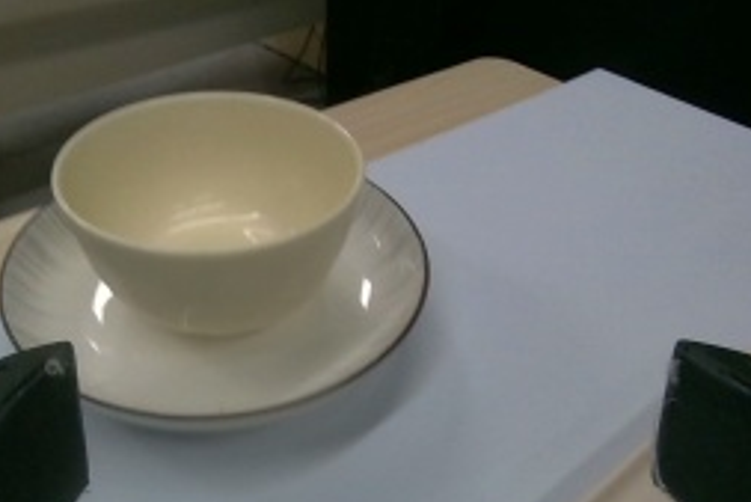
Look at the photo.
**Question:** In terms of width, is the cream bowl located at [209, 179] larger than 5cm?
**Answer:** yes

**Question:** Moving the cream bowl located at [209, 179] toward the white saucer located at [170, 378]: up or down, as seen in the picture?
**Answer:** down

